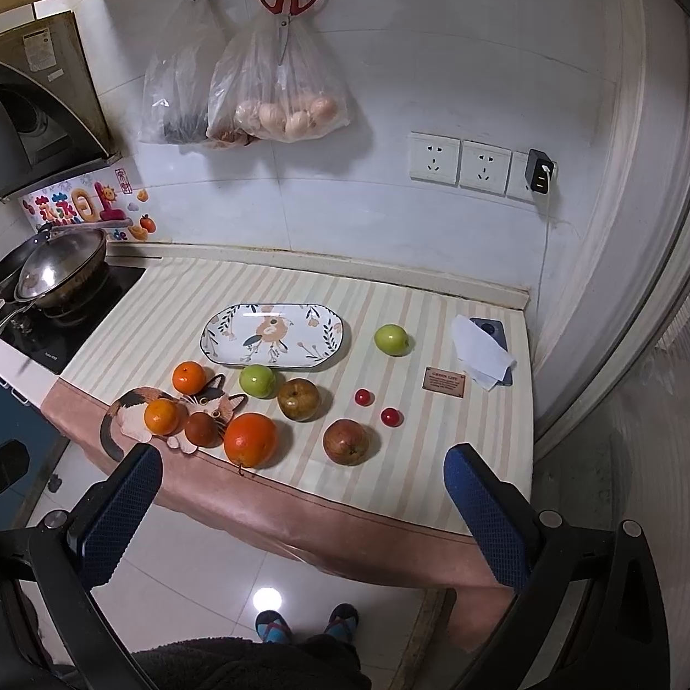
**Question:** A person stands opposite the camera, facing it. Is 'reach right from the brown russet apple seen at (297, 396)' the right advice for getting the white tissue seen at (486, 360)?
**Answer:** No

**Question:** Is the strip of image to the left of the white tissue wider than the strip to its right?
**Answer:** Yes

